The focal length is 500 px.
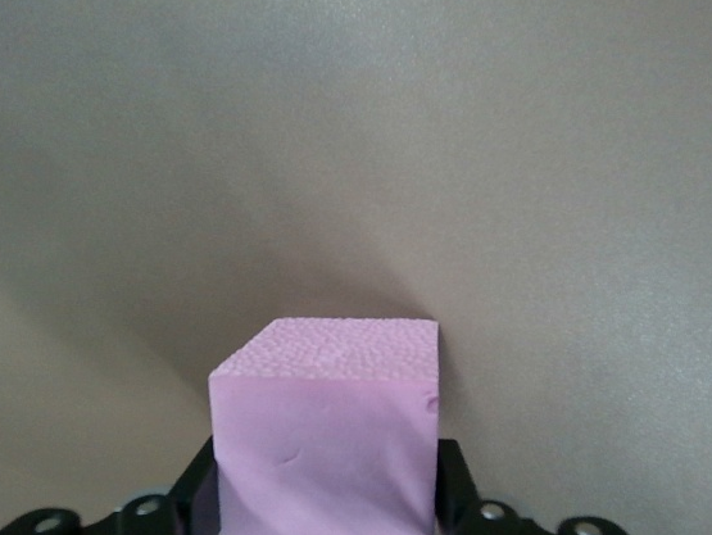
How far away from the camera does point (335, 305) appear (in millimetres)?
183

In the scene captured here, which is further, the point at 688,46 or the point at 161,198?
the point at 161,198

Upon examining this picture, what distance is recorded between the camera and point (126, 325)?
0.646 ft

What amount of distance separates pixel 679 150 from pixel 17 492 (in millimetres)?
293

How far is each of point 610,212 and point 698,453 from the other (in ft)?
0.300

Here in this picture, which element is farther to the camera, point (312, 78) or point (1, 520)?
point (1, 520)

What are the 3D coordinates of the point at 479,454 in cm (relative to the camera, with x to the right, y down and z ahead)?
(4.6, 7.0, 18.1)

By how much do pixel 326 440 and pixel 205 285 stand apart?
8.9 centimetres

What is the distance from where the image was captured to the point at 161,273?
0.192m

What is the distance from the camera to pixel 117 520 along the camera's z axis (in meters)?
0.109

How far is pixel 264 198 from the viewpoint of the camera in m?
0.182

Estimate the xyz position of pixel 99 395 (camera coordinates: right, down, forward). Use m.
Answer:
(-0.106, 0.053, 0.203)

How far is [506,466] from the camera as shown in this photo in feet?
0.590

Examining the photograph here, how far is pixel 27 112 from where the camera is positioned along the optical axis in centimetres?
19.2

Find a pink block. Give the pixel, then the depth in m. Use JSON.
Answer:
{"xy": [329, 456], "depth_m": 0.127}

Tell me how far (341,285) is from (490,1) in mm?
106

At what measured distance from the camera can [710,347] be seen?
6.46 inches

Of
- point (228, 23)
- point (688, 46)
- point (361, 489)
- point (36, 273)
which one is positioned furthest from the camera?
point (36, 273)
